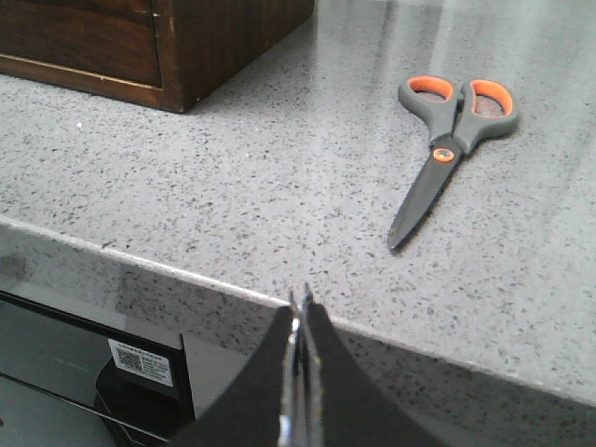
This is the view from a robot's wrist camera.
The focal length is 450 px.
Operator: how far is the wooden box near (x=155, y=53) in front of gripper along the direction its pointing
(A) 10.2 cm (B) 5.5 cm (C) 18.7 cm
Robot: C
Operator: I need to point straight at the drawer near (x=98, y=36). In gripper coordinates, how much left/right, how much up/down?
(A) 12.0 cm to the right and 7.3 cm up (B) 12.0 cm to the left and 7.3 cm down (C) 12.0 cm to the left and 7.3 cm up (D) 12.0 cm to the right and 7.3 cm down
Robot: C
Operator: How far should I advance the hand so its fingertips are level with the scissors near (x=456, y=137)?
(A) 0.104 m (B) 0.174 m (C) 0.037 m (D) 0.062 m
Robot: B
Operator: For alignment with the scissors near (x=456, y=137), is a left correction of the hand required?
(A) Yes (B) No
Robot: B
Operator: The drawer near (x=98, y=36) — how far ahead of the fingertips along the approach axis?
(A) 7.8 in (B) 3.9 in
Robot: A
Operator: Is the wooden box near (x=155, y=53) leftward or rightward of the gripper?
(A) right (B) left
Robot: B
